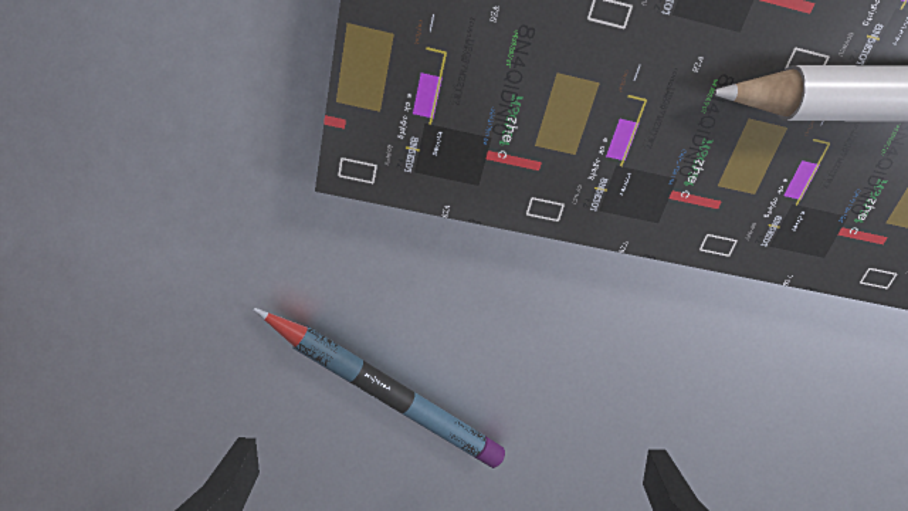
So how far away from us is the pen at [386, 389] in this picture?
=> 203 mm.
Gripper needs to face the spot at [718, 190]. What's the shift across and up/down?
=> Right 72 mm, up 62 mm.
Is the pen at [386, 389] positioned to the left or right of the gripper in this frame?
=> Left.
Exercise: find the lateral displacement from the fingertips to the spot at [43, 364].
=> Left 137 mm.
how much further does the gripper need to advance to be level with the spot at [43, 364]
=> 49 mm.
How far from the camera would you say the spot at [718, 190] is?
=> 166 mm.
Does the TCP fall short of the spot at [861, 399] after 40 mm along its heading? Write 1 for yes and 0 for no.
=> 1
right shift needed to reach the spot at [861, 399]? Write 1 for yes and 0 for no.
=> 1
